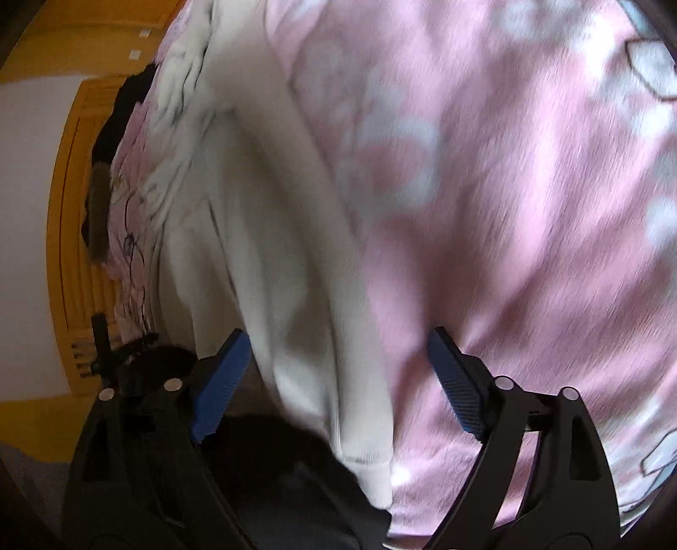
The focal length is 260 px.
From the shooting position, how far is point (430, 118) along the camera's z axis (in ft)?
0.421

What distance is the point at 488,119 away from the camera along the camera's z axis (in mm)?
106

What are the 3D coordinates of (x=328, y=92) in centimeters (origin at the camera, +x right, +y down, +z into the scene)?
(-0.8, -12.0, 15.5)

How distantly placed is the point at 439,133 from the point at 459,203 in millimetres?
43

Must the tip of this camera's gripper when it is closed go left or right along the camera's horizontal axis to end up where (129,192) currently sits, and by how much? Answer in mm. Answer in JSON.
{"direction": "left", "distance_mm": 853}

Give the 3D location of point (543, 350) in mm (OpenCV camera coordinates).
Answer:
(109, 46, 102)

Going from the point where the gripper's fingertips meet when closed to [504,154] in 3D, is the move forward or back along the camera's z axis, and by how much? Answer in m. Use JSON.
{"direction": "back", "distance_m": 0.024}

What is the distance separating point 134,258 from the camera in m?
0.778

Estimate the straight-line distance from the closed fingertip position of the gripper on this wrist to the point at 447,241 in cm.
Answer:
7.5

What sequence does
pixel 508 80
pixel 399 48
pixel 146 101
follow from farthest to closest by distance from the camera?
1. pixel 146 101
2. pixel 399 48
3. pixel 508 80

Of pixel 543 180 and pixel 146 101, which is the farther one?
pixel 146 101

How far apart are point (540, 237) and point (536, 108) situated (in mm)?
69

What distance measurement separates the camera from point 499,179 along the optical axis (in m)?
0.110

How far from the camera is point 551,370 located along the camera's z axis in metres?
0.096

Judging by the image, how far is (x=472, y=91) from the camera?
0.355ft

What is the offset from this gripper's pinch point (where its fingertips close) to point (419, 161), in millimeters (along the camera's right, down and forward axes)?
(44, -94, 5)

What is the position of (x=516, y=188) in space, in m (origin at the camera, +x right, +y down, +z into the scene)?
(0.089, -0.038, 0.106)

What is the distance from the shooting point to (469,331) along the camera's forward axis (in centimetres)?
12.5

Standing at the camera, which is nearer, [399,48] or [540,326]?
[540,326]

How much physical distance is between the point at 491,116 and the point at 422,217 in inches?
2.82

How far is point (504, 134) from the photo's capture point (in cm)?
10.2

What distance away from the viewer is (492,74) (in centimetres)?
9.9

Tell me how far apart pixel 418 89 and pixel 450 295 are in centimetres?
12.5

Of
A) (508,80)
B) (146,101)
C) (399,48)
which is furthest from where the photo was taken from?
(146,101)

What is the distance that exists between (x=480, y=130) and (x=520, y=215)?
0.049m
